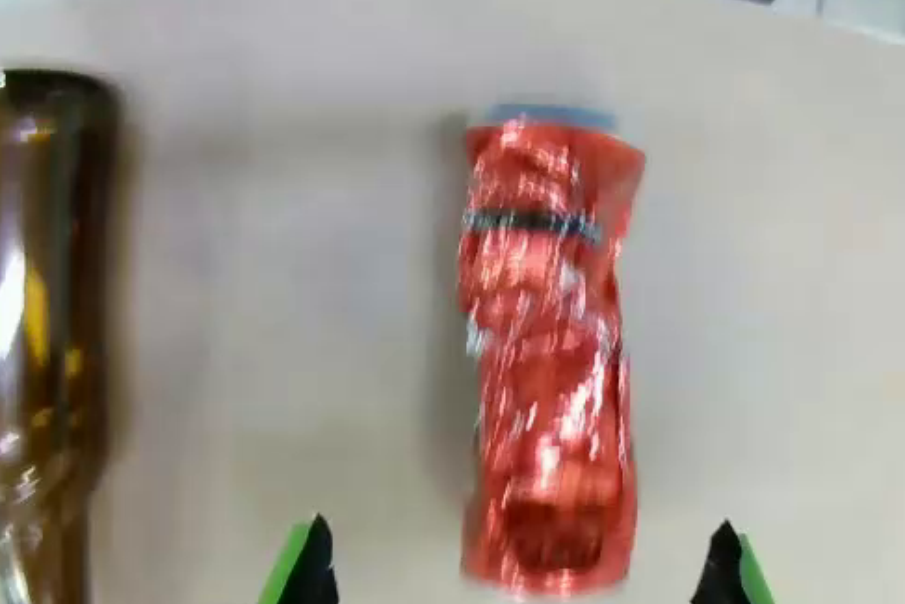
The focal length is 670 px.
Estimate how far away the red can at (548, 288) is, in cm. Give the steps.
True size ≈ 12.2 cm
Edges: (542, 596), (552, 122)
Size in the image = √((552 − 542)² + (596 − 122)²) = 474 px
Depth = focal length × true size / size in the image = 670 × 12.2 / 474 = 17.2 cm
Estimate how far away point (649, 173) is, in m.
0.206
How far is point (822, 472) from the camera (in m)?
0.232
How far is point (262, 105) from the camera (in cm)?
18.8
